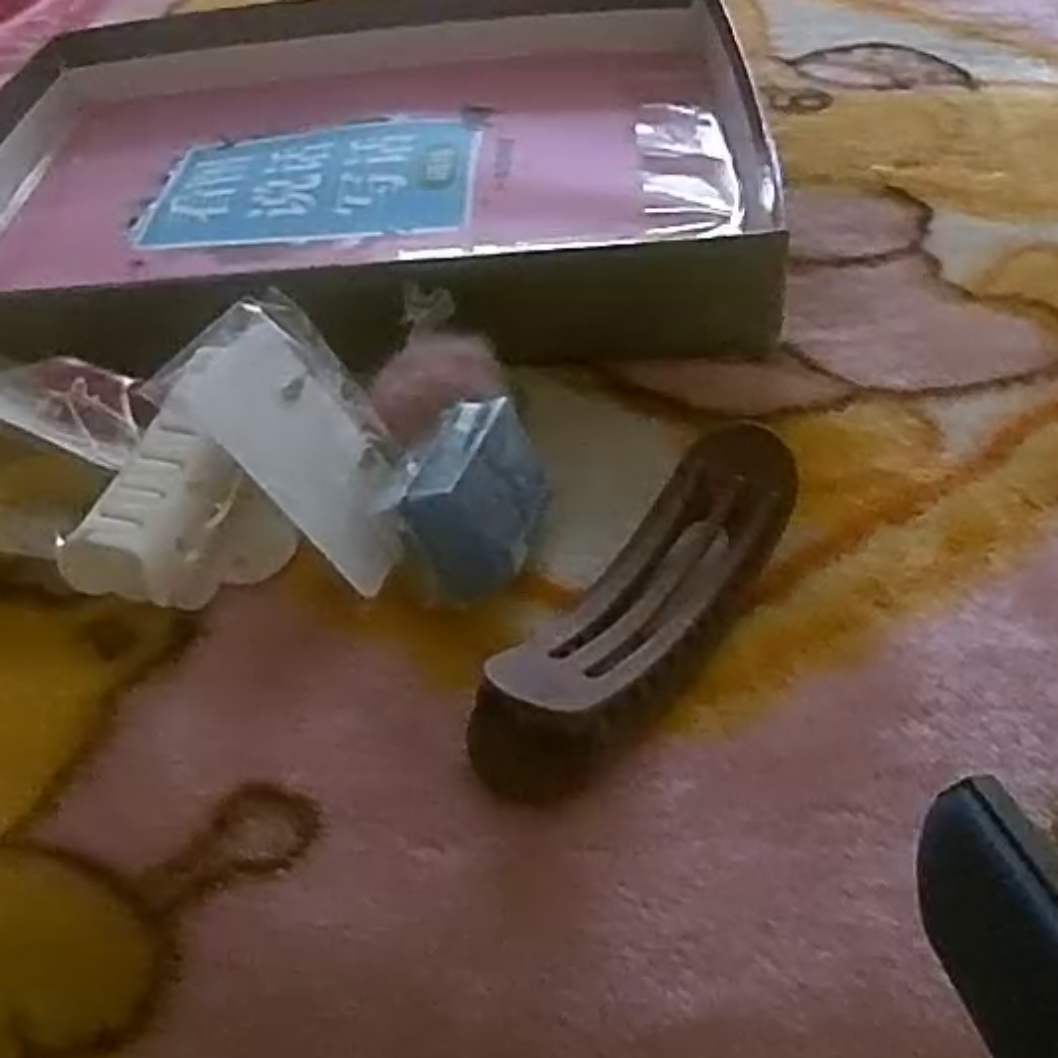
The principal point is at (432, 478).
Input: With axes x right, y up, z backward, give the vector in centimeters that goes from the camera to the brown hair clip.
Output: (4.6, -3.5, -26.7)
